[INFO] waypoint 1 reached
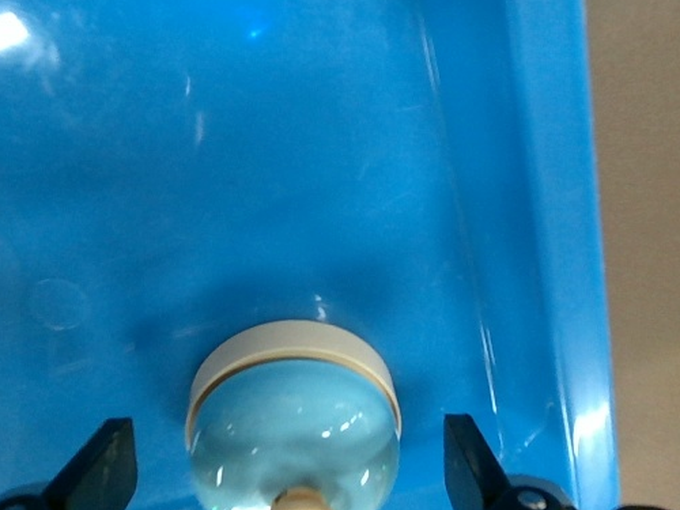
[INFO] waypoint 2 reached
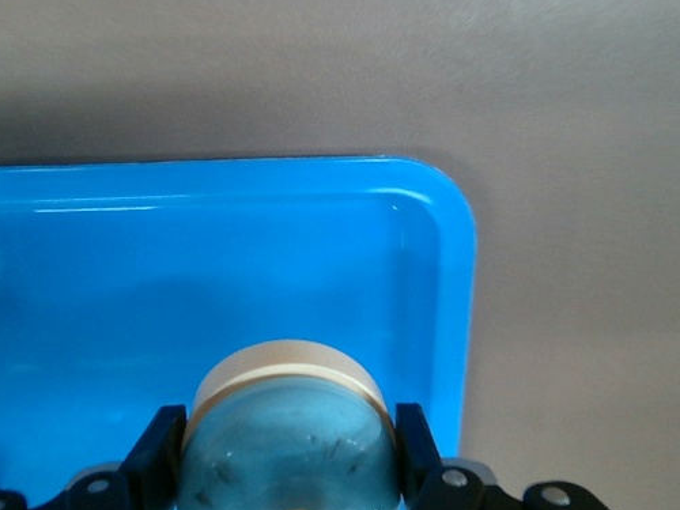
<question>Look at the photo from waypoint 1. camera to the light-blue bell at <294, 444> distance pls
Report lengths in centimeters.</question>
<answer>13.2 cm</answer>
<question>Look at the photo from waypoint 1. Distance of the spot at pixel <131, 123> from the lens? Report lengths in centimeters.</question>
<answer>12.7 cm</answer>
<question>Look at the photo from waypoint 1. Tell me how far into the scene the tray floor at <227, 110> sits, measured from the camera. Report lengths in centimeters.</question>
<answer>12.8 cm</answer>
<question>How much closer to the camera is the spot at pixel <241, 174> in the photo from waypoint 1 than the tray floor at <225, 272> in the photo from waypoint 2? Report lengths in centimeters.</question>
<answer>10.3 cm</answer>
